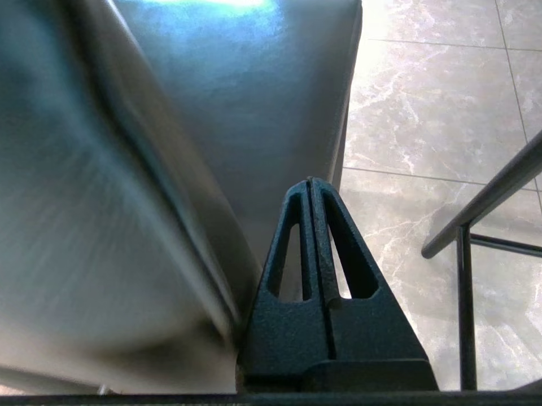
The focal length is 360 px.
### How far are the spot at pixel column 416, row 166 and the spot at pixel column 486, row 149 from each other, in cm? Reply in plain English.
Straight-line distance, the spot at pixel column 416, row 166 to the spot at pixel column 486, row 149: 21.4 cm.

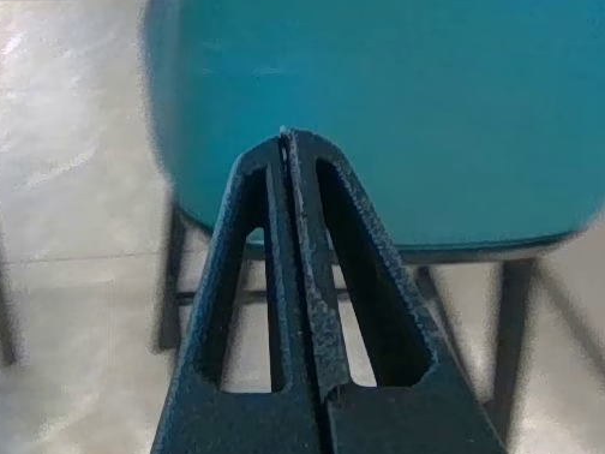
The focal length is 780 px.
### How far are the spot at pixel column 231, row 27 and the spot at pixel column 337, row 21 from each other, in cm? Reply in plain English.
Straight-line distance, the spot at pixel column 231, row 27 to the spot at pixel column 337, row 21: 6.3 cm.

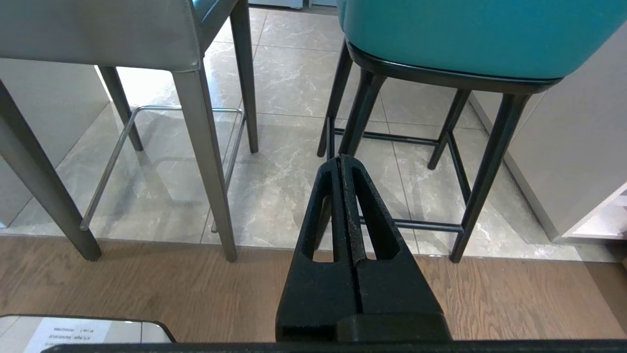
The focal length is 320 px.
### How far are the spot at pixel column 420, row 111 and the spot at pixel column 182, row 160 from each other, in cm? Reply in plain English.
Straight-line distance, the spot at pixel column 420, row 111 to the spot at pixel column 182, row 160: 99.9 cm.

